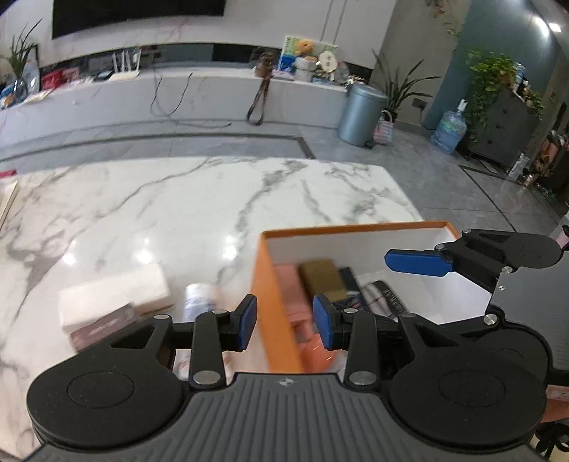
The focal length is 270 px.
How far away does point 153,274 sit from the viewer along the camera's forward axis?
305 mm

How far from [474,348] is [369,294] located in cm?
31.1

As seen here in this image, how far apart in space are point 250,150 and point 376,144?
99.7 centimetres

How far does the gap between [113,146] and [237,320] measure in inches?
61.70

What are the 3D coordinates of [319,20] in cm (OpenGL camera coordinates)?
(23.4, 150.8, -137.8)

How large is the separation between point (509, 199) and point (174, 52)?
3.19 m

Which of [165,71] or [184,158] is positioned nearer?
[184,158]

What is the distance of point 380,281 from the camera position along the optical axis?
1.271 ft

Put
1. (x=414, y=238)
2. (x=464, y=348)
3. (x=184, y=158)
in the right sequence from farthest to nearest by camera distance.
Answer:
(x=184, y=158) → (x=414, y=238) → (x=464, y=348)

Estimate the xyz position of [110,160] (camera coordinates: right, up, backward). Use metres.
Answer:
(-0.927, 0.407, -1.140)

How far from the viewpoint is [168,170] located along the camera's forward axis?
0.50 m

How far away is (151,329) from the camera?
8.3cm

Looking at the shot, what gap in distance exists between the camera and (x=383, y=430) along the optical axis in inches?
1.64

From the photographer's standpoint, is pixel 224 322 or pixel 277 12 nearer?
pixel 224 322

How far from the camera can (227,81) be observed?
141.2cm

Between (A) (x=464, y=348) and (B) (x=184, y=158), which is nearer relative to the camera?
(A) (x=464, y=348)

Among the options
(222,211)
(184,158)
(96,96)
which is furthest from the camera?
(96,96)

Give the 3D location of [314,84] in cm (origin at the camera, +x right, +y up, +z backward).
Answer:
(19.2, 103.3, -158.0)

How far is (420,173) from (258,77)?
127.0 cm

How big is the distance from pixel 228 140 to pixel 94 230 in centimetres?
120.9

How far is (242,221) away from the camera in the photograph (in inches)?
17.36

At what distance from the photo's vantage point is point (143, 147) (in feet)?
4.13

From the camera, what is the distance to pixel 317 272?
32.1 cm
